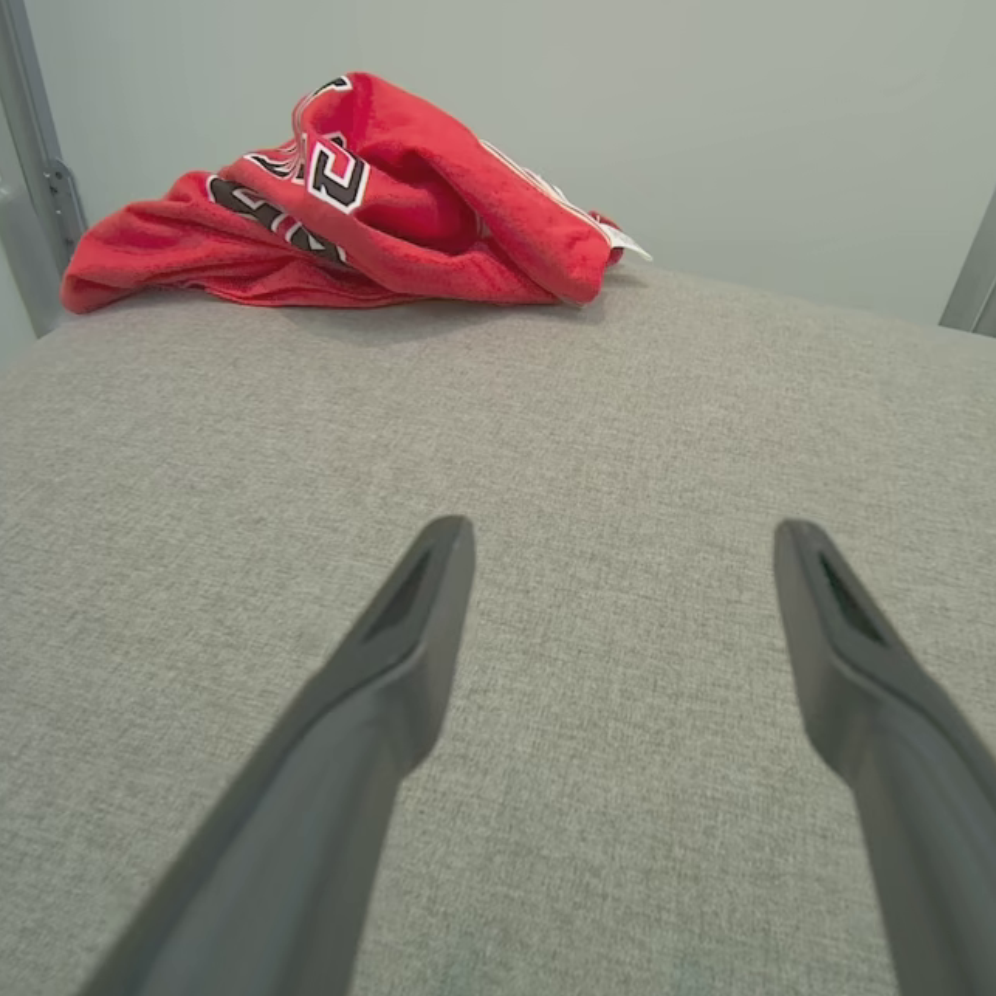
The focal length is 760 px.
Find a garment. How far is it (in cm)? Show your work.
Position in the image: (384, 211)
Opposite edges: (350, 75), (354, 305)
Span in the image = √((354 - 350)² + (305 - 75)²) = 230 px
Real span ≈ 10.0 cm
Depth = focal length · real span / span in the image = 760 · 10.0 / 230 = 33.0 cm
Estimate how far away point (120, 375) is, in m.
0.303
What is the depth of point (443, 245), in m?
0.345
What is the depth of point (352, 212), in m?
0.295
